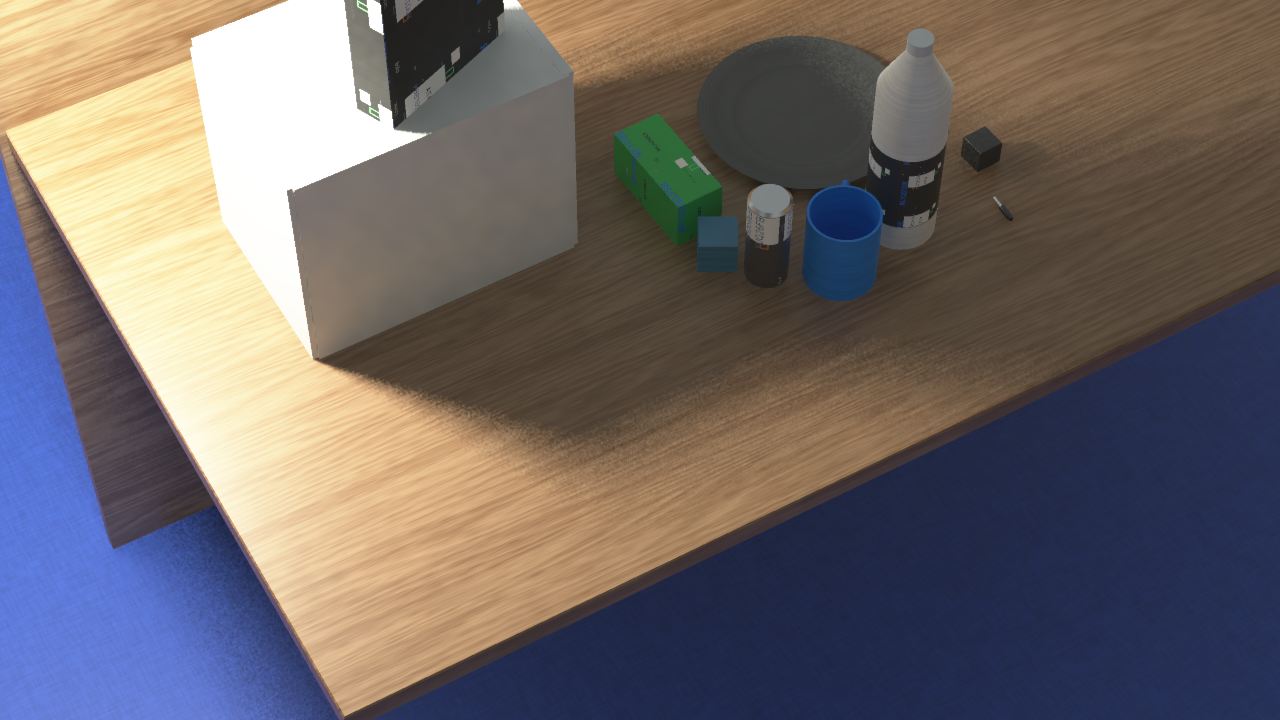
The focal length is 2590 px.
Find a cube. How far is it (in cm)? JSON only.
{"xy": [717, 244], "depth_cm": 305.1}
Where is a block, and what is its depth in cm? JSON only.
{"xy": [981, 149], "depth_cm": 316.5}
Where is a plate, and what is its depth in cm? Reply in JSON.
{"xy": [792, 111], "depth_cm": 324.5}
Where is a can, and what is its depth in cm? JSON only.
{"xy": [768, 235], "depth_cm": 299.1}
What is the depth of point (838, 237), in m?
3.10
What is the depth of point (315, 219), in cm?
282.7
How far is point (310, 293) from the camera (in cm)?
291.1
